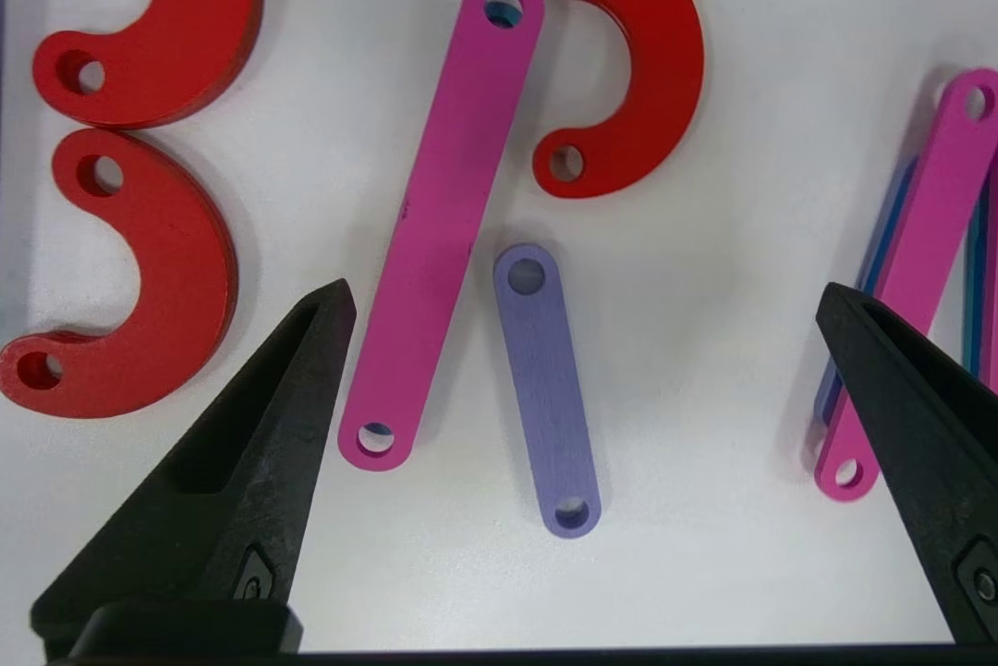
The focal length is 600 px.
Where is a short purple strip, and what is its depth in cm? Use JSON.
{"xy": [547, 389], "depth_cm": 16.7}
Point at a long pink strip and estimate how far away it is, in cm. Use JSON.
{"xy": [442, 231], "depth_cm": 15.3}
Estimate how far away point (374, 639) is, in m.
0.180
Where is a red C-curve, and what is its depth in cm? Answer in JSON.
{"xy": [644, 102], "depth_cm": 15.6}
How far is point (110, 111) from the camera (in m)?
0.137
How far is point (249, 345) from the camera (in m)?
0.159
